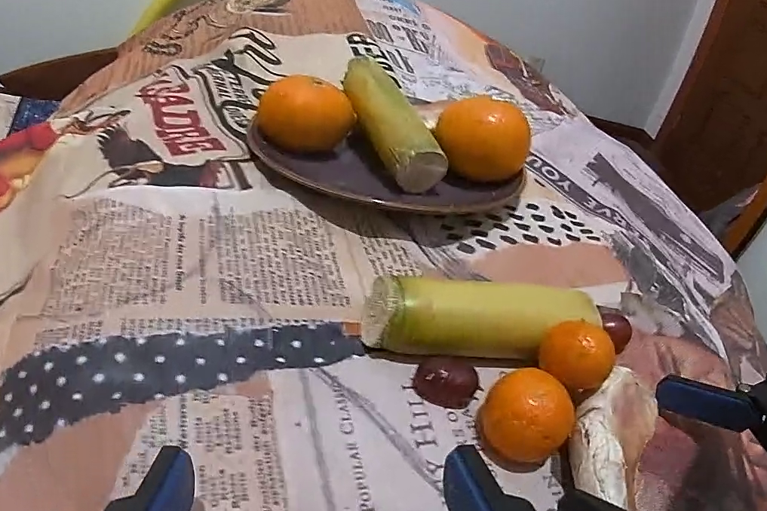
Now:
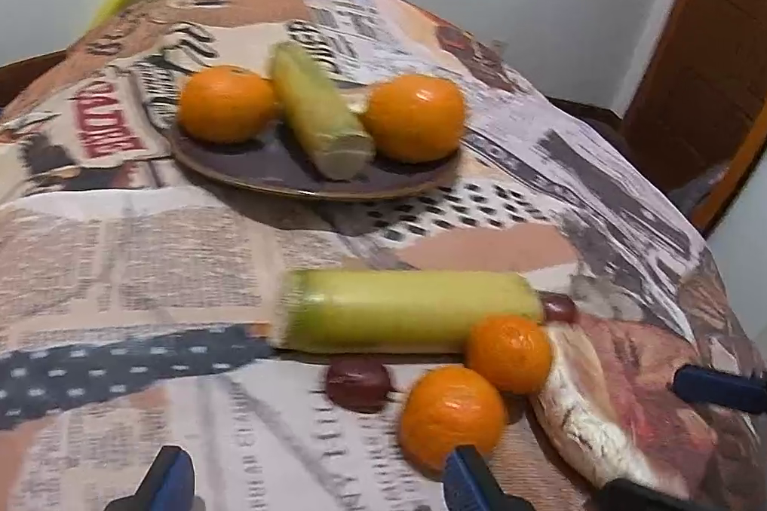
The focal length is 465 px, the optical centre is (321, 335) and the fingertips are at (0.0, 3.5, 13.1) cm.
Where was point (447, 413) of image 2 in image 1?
[528, 410]
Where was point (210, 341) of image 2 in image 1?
[307, 336]
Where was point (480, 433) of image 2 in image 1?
[555, 429]
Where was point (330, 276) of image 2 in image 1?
[421, 284]
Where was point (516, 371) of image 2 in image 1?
[584, 375]
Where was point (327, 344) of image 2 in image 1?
[419, 345]
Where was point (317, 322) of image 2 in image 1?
[411, 325]
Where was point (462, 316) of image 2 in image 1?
[537, 324]
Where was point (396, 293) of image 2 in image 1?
[479, 301]
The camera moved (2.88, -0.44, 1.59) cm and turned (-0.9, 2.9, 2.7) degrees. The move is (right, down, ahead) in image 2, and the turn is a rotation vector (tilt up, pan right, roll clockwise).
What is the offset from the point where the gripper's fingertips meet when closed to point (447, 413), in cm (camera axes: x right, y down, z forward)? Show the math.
Match in image 1: (528, 410)
Lens distortion: too large to triangulate
Depth by eye ≈ 14.7 cm
Right of the camera ≈ 4.1 cm
Down from the camera ≈ 2.6 cm
Offset = (right, down, depth) - fingertips = (4.1, 2.6, 14.7) - (0.0, 3.5, 13.1) = (4.1, -0.9, 1.6) cm
Between the fingers? no
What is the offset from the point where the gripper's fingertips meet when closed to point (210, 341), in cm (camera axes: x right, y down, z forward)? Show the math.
Match in image 1: (307, 336)
Lens distortion: small
With the camera's turn undone = (307, 336) rotated by (0.9, -2.9, -2.7) degrees = (283, 330)
Parallax in x = 283 - 210 = 73 px
Pixels from centre = 283 - 321 = -38 px
Depth = (focal length × move right - pixels from centre × move ahead) / parallax = (465 × 2.88 - (-38) × 1.59) / 73 = (1339.2 - (-60.42)) / 73 = 1399.62 / 73 = 19.2 cm
Right of the camera = (x - centre x) × depth / focal length = (210 - 321) × 19.2 / 465 = -4.6 cm
Down from the camera = (y - centre y) × depth / focal length = (341 - 335) × 19.2 / 465 = 0.2 cm
Offset = (right, down, depth) - fingertips = (-4.6, 0.2, 19.2) - (0.0, 3.5, 13.1) = (-4.6, -3.3, 6.1) cm
Between the fingers? no
